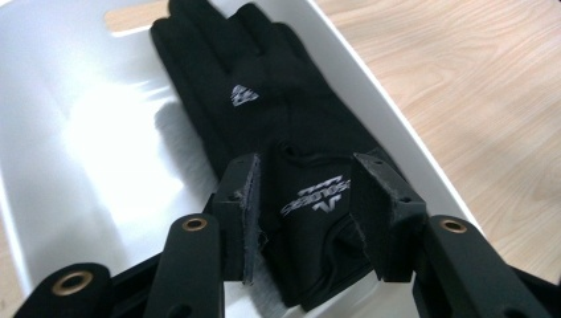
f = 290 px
**Compare the depth of the spot at pixel x=110, y=202 and the spot at pixel x=253, y=179. Which is farther?
(A) the spot at pixel x=110, y=202 (B) the spot at pixel x=253, y=179**
(A) the spot at pixel x=110, y=202

**Okay, the spot at pixel x=29, y=129 versus the spot at pixel x=150, y=168: which one's closer to the camera?
(A) the spot at pixel x=29, y=129 (B) the spot at pixel x=150, y=168**
(A) the spot at pixel x=29, y=129

**how far away is the spot at pixel x=335, y=139 from the camera in this shot
(A) 16.5 cm (B) 73.4 cm (C) 7.8 cm (D) 34.8 cm**
(A) 16.5 cm

